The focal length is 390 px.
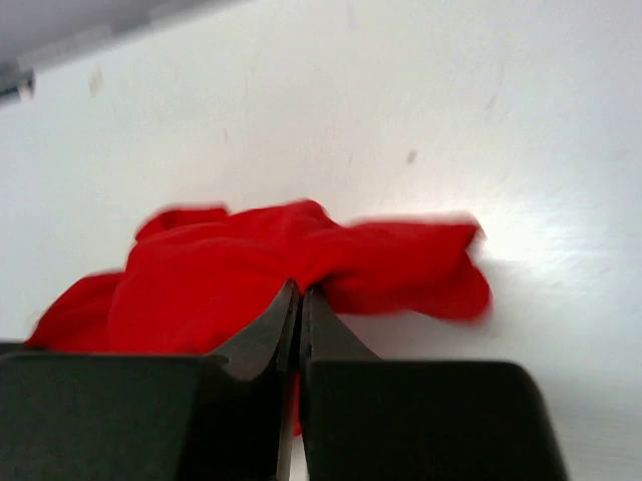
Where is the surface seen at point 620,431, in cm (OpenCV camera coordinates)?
(19.3, 12.0, 25.1)

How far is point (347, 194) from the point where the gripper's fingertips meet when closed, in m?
0.222

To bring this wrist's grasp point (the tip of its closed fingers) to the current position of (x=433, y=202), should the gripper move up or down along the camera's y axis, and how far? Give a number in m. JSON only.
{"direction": "up", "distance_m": 0.053}

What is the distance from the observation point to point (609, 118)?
28.1 cm

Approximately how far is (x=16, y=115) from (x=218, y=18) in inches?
16.23

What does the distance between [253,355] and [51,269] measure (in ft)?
1.879

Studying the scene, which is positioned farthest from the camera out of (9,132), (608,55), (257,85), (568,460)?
(9,132)

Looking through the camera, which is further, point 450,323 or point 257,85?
point 257,85

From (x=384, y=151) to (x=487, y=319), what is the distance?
0.542 ft

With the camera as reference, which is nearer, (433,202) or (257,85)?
(433,202)

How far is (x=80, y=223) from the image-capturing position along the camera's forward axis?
51.7 centimetres

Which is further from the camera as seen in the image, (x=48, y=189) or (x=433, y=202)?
(x=48, y=189)

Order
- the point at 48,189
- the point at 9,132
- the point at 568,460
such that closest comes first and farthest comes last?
the point at 568,460 → the point at 48,189 → the point at 9,132

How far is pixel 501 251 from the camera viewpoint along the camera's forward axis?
29.8cm

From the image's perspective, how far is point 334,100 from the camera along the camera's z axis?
0.381 m

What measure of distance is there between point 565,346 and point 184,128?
437 mm

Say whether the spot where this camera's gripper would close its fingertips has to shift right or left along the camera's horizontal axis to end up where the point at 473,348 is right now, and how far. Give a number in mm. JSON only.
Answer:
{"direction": "right", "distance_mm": 121}

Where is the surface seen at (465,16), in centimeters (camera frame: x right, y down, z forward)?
(12.6, -20.1, 33.9)

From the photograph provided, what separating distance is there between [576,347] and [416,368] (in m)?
0.294

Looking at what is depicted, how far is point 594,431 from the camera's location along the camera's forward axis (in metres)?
0.257

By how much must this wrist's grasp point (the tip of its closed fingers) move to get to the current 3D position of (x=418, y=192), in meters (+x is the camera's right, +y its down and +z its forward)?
(0.089, -0.062, 0.182)

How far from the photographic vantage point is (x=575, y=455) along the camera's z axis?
10.20 inches

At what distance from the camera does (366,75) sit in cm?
37.1

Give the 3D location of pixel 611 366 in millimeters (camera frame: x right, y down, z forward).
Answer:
(193, 80, 258)

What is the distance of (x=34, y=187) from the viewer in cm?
57.9

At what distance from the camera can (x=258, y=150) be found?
1.348 ft
